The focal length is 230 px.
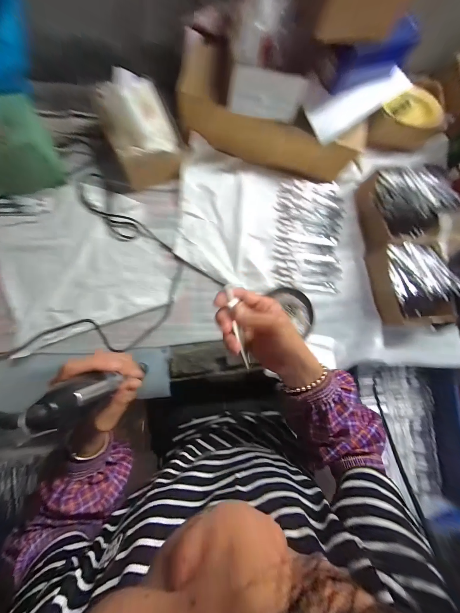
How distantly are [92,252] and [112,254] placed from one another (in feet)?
0.113

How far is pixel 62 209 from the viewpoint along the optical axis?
426 millimetres

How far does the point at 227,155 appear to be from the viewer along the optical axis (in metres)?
0.471

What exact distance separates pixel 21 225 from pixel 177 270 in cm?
27.6

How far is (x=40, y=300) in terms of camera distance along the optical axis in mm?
397

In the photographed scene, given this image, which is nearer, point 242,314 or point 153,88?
point 242,314

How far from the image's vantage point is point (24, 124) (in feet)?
1.142

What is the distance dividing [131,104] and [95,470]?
544 millimetres

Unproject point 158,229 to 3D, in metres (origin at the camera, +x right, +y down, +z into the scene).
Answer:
(-0.139, -0.148, 0.446)

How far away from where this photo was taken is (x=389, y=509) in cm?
22.8

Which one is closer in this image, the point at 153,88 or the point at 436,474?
the point at 153,88

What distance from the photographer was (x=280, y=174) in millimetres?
471

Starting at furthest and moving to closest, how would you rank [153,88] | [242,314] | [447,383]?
[447,383], [153,88], [242,314]

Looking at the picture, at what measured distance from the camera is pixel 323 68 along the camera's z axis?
377mm

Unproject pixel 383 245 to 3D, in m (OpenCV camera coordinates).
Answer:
(0.293, -0.118, 0.441)

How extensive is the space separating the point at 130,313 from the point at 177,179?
0.882ft

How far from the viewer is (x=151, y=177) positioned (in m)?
0.426

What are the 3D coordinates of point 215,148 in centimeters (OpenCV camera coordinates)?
(-3.0, -31.8, 46.5)

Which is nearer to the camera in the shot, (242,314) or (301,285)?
(242,314)

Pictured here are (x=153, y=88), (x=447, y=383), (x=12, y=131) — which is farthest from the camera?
(x=447, y=383)

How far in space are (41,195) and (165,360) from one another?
0.377m

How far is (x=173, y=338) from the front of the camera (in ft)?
1.433

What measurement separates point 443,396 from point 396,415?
0.473ft
